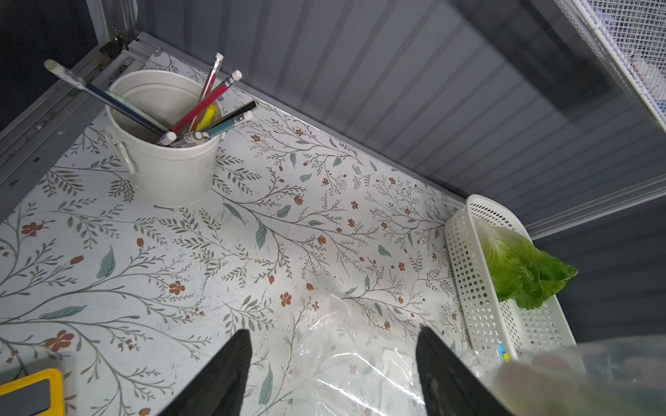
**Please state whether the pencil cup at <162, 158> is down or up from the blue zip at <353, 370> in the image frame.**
up

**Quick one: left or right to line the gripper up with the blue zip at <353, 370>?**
right

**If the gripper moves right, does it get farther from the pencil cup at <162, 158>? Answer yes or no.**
yes

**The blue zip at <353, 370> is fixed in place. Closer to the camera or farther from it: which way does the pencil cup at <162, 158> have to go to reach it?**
farther

